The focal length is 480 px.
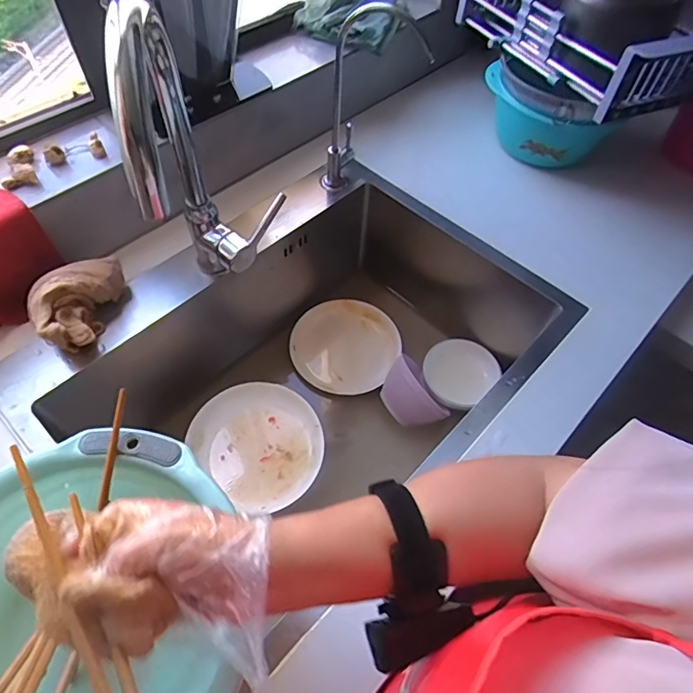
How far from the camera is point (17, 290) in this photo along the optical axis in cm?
56.6

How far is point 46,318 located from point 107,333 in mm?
76

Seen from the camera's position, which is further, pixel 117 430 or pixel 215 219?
pixel 215 219

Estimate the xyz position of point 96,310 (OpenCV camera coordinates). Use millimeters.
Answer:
(-307, -45, 593)

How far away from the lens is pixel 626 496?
26.3cm

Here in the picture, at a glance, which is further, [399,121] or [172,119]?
[399,121]

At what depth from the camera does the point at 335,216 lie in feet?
2.773

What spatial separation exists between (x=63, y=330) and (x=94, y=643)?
0.349 m

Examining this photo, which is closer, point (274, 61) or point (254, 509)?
point (254, 509)

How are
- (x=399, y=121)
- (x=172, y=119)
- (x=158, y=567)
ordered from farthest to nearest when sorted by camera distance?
(x=399, y=121) → (x=172, y=119) → (x=158, y=567)

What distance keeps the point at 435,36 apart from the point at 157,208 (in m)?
0.827

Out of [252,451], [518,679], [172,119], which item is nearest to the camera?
[518,679]

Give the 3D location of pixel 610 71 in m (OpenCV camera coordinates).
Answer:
(0.316, -0.330, 0.578)

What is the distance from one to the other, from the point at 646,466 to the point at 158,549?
0.925 ft

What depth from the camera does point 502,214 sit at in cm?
100.6

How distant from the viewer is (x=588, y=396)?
139.2 centimetres

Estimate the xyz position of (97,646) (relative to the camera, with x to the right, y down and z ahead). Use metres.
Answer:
(-0.140, 0.169, 0.272)

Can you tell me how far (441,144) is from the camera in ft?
3.606

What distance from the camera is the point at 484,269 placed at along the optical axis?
69.9 cm

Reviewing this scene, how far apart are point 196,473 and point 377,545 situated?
17.1 cm

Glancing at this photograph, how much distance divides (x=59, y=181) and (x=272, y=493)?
0.466 meters

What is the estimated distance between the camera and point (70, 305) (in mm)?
549

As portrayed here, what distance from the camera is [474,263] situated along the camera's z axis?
0.705 meters
